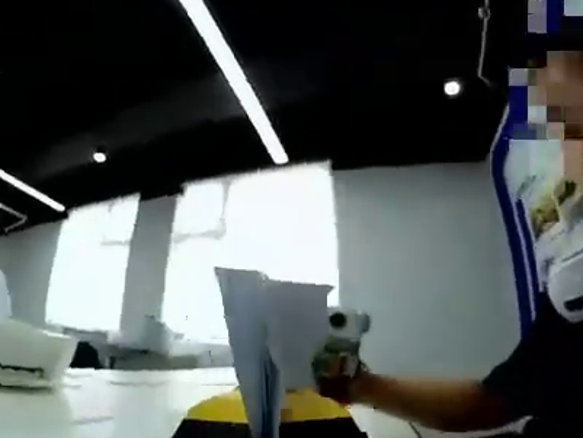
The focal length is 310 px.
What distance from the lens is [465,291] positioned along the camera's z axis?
237.3cm

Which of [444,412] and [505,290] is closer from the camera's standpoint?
[444,412]

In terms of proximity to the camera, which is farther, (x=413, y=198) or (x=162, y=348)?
(x=413, y=198)

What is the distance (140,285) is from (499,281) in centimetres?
369.1

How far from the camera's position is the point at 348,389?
365 millimetres

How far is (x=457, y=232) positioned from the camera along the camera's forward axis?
2620mm

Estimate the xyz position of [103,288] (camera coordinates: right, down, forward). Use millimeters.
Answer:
(-2295, 827, 3195)

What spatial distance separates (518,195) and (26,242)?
701.3 centimetres

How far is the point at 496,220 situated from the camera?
2563 millimetres

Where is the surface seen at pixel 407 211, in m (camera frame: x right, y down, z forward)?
(1.122, -0.085, 2.817)

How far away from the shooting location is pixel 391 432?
1.615 feet

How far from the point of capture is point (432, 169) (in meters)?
2.952

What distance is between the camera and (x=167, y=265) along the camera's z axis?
121.67 inches

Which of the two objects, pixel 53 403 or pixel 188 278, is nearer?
pixel 53 403

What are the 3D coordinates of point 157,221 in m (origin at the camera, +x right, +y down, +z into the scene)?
(-1.573, 0.015, 3.393)

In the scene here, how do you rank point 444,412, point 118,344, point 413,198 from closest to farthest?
1. point 444,412
2. point 118,344
3. point 413,198

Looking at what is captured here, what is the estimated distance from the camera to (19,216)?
3.850m

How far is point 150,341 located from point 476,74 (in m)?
3.683

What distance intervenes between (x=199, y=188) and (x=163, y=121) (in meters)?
0.983

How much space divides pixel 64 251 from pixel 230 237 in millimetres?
2830

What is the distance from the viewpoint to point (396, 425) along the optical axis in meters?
0.549

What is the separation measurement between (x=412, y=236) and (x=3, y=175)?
4.829 metres

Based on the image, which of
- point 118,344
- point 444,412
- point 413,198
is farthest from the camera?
point 413,198
